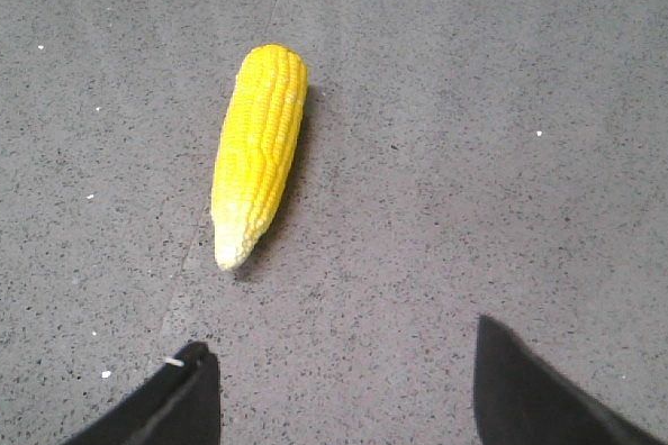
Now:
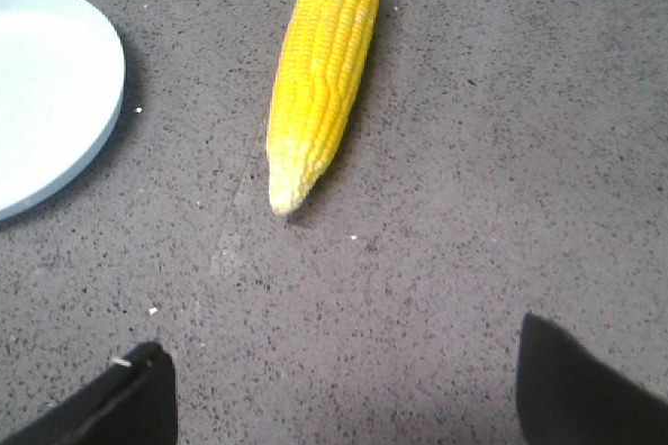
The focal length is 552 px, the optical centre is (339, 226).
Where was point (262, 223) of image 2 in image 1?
[211, 282]
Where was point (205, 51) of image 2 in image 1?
[154, 141]
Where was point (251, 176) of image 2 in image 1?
[199, 243]
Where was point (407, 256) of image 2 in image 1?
[348, 298]
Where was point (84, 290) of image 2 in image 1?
[39, 362]
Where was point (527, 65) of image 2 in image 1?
[441, 130]
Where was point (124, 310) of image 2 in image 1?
[78, 376]
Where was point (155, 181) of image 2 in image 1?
[108, 256]
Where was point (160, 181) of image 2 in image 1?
[112, 256]
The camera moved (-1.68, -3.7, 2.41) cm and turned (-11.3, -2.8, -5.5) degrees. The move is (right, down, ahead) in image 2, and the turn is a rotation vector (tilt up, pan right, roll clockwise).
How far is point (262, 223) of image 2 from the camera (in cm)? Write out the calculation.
Match in image 1: (211, 282)
Lens distortion: small
Corrected for the turn = (211, 282) rotated by (11.3, 2.8, 5.5) degrees = (239, 162)
Parallax in y = 162 - 223 = -61 px
Pixels from centre = 162 - 226 = -64 px
Depth = (focal length · move down - pixels from centre · move ahead) / parallax = (552 · (-3.7) - (-64) · 2.41) / (-61) = (-2042.4 - (-154.24)) / (-61) = -1888.16 / (-61) = 31.0 cm
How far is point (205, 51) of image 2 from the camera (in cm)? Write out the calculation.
Match in image 1: (154, 141)
Lens distortion: small
Corrected for the turn = (154, 141) rotated by (11.3, 2.8, 5.5) degrees = (189, 10)
Parallax in y = 10 - 51 = -41 px
Pixels from centre = 10 - 226 = -216 px
Depth = (focal length · move down - pixels from centre · move ahead) / parallax = (552 · (-3.7) - (-216) · 2.41) / (-41) = (-2042.4 - (-520.56)) / (-41) = -1521.84 / (-41) = 37.1 cm
